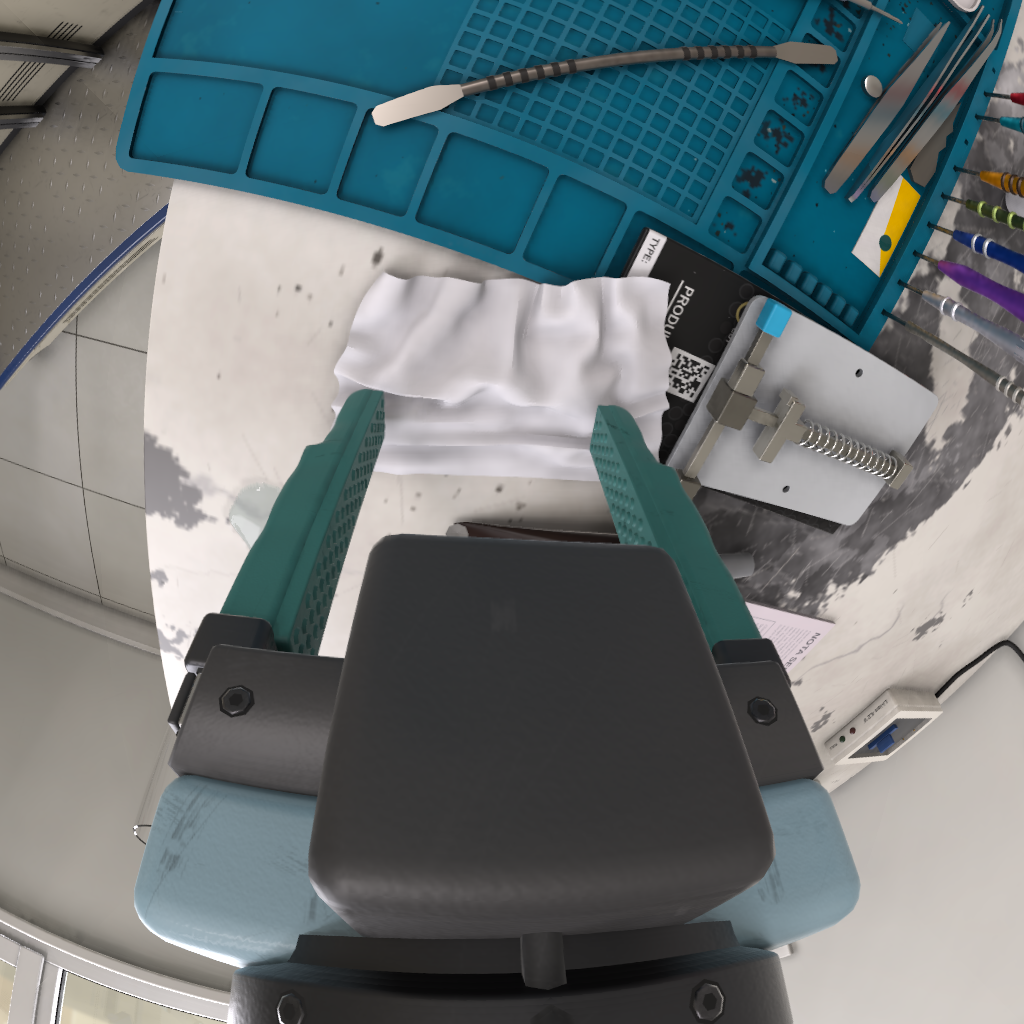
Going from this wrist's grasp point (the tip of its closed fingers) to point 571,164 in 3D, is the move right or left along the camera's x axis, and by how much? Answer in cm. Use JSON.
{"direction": "right", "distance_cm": 2.6}

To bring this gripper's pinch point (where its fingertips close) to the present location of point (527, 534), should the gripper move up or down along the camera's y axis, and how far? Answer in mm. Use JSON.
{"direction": "down", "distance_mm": 39}

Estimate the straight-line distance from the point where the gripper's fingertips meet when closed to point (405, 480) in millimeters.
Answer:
58

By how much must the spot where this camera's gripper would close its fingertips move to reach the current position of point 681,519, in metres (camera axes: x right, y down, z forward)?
(0.045, 0.031, -0.052)

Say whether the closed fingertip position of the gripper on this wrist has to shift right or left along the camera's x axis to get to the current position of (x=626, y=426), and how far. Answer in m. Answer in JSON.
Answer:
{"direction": "right", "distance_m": 0.041}

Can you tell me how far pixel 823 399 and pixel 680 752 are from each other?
0.198 m

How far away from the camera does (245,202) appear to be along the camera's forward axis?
138 mm

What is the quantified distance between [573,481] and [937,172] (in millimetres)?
213

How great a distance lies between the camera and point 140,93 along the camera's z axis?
10.3 centimetres

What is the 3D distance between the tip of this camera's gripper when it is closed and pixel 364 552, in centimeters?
9.9

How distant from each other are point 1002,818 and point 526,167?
2.272 ft

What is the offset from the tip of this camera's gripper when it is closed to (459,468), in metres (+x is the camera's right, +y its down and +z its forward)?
(-0.014, 0.013, 0.040)

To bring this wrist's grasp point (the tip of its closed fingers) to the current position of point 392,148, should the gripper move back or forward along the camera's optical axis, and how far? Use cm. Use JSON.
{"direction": "back", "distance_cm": 3.2}

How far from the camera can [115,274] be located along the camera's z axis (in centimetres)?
67.1

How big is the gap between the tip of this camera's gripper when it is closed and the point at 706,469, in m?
0.095

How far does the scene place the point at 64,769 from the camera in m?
0.848

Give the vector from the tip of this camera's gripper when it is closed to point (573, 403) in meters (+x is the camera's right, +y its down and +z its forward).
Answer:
(0.028, -0.007, 0.006)

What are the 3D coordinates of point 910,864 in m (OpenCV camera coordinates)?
(0.468, 0.414, 0.389)

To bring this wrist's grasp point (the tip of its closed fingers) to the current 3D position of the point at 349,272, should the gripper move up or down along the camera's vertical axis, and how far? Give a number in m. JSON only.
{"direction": "up", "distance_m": 0.051}

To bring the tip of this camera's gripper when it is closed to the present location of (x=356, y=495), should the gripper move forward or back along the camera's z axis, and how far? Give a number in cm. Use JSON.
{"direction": "back", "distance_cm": 3.8}
